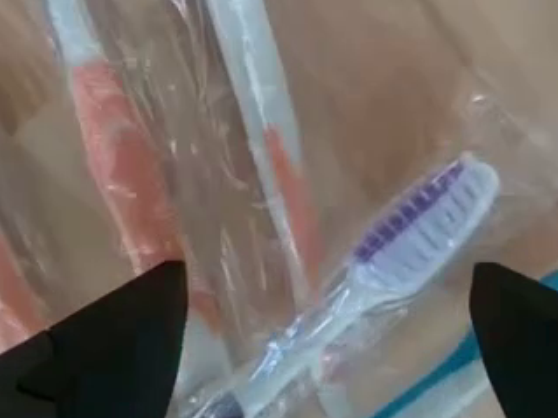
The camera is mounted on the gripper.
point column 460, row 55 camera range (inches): 4.6
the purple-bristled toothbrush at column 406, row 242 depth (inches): 4.4
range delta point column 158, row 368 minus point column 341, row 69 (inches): -0.9
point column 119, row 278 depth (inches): 4.6
